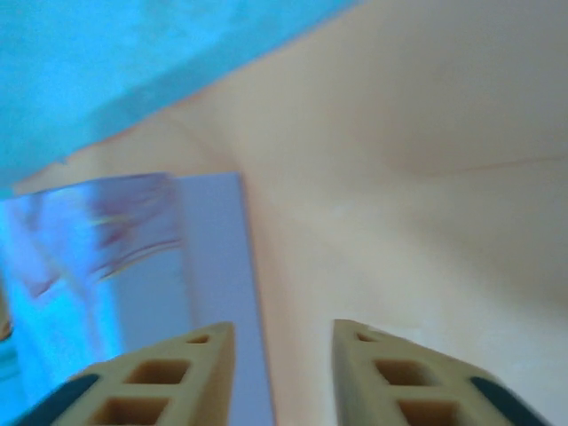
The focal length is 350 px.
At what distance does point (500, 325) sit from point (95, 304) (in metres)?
0.132

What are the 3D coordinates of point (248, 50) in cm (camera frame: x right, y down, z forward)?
(-1.4, -6.8, 14.7)

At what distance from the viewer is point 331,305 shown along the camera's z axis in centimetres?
14.2

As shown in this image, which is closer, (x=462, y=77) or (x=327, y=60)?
(x=462, y=77)

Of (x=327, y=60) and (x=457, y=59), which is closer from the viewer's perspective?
(x=457, y=59)

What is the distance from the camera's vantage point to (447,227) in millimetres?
108

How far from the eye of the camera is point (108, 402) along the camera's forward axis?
0.058 m

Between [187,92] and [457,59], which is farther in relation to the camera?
[187,92]

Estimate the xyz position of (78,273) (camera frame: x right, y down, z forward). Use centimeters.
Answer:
(-7.4, 2.3, 12.7)

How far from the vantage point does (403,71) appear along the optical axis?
10.9 centimetres

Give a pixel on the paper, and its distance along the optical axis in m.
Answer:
(220, 266), 0.150 m

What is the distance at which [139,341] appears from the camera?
0.119 m

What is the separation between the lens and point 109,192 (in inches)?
4.55

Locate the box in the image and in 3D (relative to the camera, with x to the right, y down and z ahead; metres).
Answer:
(133, 231), at (-0.050, 0.007, 0.118)

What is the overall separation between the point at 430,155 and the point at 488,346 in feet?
0.201

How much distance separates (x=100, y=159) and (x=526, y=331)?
0.266m

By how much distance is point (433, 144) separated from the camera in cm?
10.7

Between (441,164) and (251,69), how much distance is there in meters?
0.087

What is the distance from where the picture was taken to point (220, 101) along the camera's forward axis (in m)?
0.163
